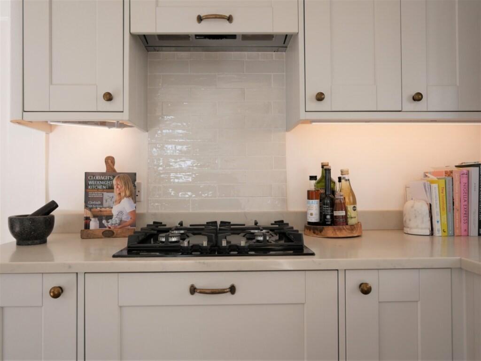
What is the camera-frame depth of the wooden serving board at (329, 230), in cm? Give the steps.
Edge pixels: (303, 232), (362, 229)
Actual span parallel to the image plane ~ 24.4 cm
Span in the image = sqrt((362 - 303)**2 + (232 - 229)**2) = 59 px
Focal length ~ 360 px
Depth = focal length * actual span / span in the image = 360 * 24.4 / 59 = 148.9 cm
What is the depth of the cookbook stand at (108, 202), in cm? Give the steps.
Edge pixels: (111, 156), (106, 237)
Actual span parallel to the image plane ~ 34.2 cm
Span in the image = sqrt((111 - 106)**2 + (237 - 156)**2) = 81 px
Depth = focal length * actual span / span in the image = 360 * 34.2 / 81 = 152.0 cm
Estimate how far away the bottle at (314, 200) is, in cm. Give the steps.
Edge pixels: (313, 175), (313, 225)
Actual span parallel to the image plane ~ 20.1 cm
Span in the image = 225 - 175 = 50 px
Depth = focal length * actual span / span in the image = 360 * 20.1 / 50 = 144.7 cm
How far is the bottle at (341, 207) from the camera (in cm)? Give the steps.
Edge pixels: (339, 192), (340, 226)
Actual span parallel to the image plane ~ 13.5 cm
Span in the image = sqrt((340 - 339)**2 + (226 - 192)**2) = 34 px
Depth = focal length * actual span / span in the image = 360 * 13.5 / 34 = 142.9 cm
